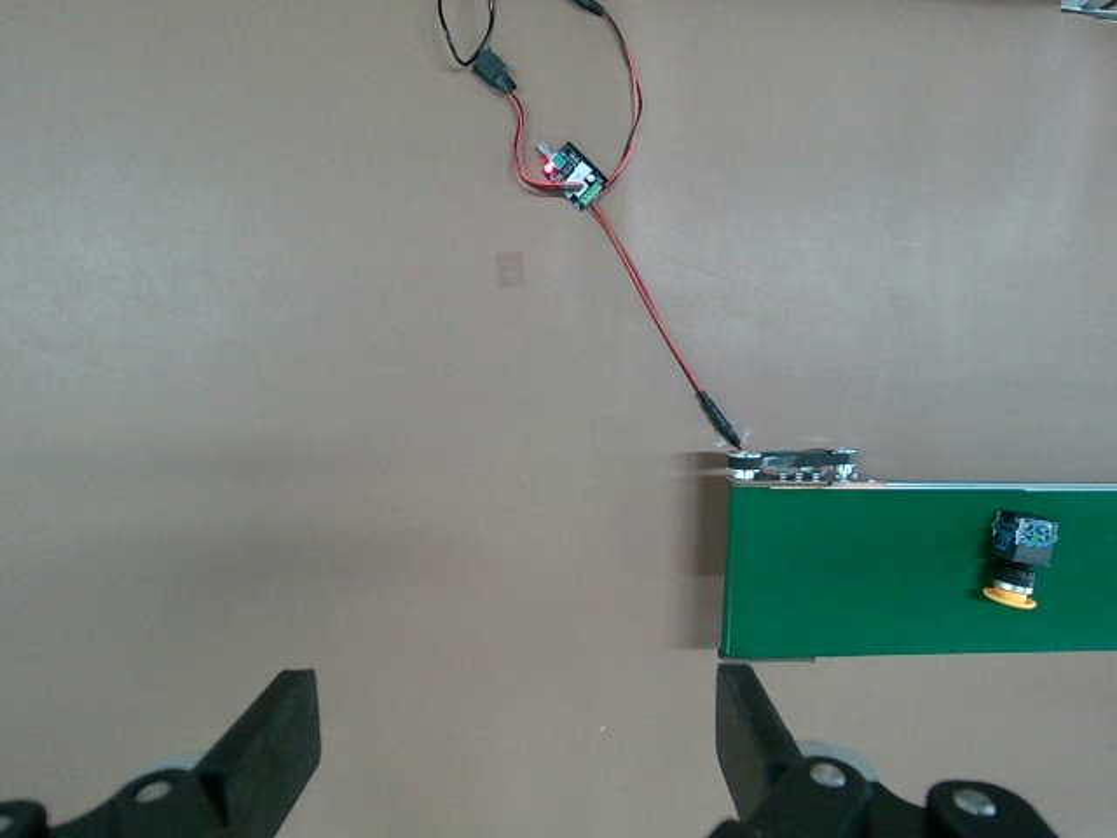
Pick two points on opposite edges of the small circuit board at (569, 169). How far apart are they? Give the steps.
Real span ≈ 6.4 cm
Endpoints: (543, 143), (596, 196)
Apparent span = √((596 - 543)² + (196 - 143)²) = 75 px
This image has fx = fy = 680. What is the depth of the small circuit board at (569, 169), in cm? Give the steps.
Distance = focal length · real span / apparent span = 680 · 6.4 / 75 = 58.0 cm
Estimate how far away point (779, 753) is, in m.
0.11
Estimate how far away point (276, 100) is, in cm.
56.0
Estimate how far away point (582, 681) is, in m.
0.64
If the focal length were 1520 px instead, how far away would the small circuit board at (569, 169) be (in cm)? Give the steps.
Distance = focal length · real span / apparent span = 1520 · 6.4 / 75 = 129.7 cm
